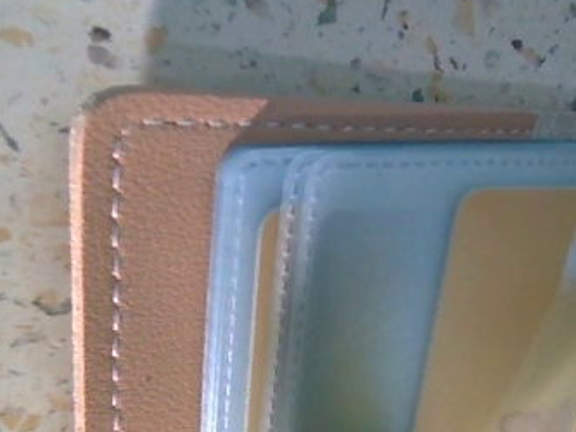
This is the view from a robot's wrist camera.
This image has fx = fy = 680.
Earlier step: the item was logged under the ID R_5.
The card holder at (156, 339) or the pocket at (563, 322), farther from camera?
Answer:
That's the pocket.
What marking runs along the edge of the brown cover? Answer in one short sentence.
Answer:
A line of light-coloured stitching runs along its edge.
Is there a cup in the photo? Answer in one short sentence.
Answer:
No, there is no cup in view.
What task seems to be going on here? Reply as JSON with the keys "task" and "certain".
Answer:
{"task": "looking at or handling an open card holder with clear sleeves", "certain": false}
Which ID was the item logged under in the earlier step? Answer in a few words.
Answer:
ID R_5
